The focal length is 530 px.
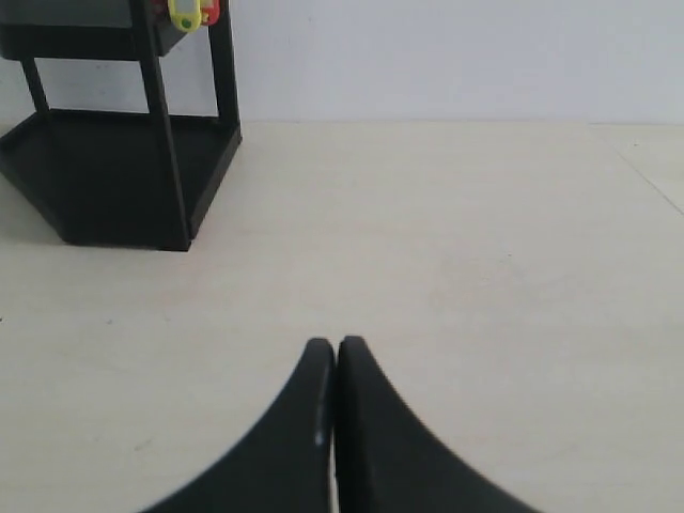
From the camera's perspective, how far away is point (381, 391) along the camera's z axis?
0.298 feet

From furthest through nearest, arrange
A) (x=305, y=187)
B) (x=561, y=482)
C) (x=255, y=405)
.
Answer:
(x=305, y=187)
(x=255, y=405)
(x=561, y=482)

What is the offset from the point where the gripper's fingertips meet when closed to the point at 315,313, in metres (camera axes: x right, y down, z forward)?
(-0.017, 0.025, 0.263)

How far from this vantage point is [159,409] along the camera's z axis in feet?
1.031

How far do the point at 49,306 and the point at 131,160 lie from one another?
201mm

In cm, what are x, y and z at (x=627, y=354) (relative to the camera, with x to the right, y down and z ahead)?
(19.3, 8.0, 35.8)

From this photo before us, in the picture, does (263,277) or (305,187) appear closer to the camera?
(263,277)

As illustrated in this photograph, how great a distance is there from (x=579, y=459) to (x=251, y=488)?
0.288m

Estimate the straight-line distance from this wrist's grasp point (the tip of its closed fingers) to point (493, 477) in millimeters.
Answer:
209

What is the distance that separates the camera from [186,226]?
44.0cm

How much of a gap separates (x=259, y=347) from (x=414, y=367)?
0.104 m

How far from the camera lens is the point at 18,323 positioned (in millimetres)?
370

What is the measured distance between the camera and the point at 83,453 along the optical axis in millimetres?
291

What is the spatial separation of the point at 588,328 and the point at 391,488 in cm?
35.9

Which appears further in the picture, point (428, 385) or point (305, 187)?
point (305, 187)

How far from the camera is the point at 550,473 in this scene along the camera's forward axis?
28.7 cm

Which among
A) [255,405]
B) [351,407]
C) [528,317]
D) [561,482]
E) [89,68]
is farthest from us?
[89,68]

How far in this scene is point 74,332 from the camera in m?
0.364

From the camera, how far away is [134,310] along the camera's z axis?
38.2cm

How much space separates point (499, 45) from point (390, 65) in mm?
129

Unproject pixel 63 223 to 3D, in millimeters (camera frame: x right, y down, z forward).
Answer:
(-228, -9, 438)

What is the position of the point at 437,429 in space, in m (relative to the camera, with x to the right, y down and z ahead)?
(0.056, 0.113, 0.308)

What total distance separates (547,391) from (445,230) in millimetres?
179

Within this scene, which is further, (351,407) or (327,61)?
(327,61)

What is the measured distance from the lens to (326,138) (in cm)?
62.4

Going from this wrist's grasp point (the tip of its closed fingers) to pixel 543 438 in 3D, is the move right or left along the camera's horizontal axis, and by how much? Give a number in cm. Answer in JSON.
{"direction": "right", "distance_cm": 11.7}

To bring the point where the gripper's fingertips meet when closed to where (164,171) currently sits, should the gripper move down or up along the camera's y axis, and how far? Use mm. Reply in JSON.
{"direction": "up", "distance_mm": 80}
